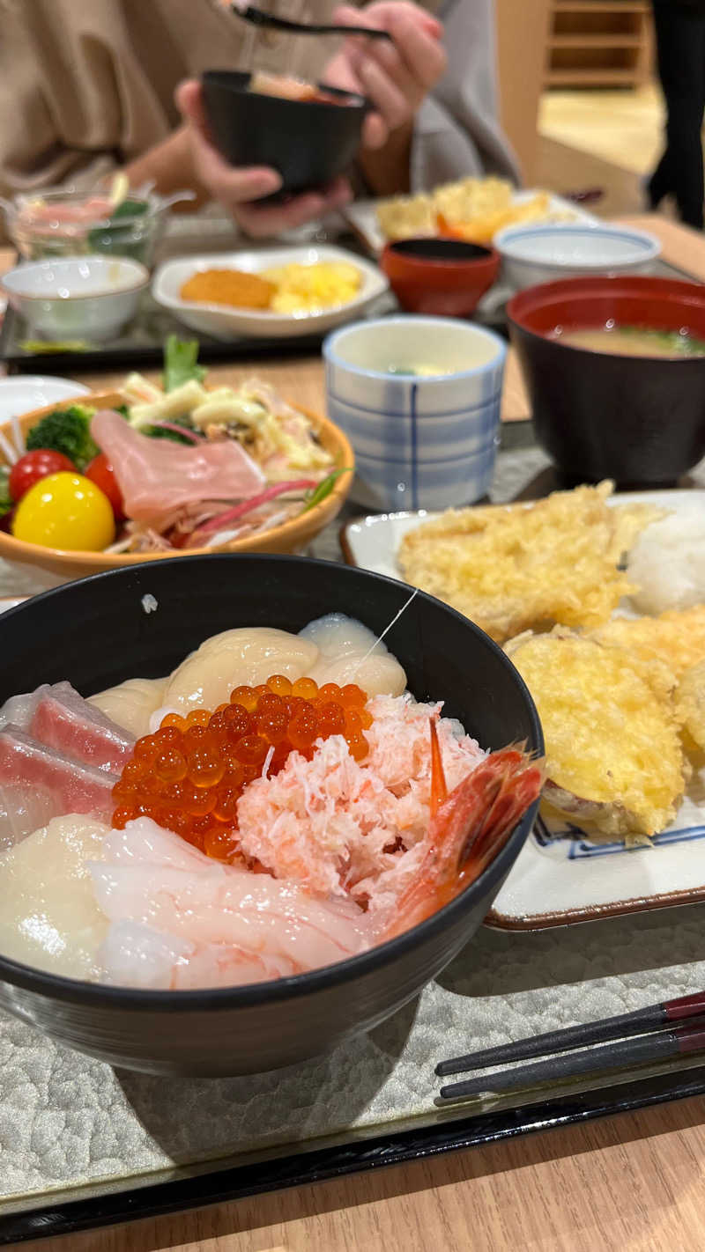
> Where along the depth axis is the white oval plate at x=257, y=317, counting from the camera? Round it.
68 centimetres
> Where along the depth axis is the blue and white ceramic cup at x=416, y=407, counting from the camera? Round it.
51 centimetres
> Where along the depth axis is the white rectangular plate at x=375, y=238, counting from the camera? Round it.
83 centimetres
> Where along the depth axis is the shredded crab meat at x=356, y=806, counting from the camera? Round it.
33 centimetres
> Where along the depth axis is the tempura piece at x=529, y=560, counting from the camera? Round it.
47 centimetres
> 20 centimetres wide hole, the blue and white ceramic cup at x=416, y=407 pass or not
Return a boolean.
true
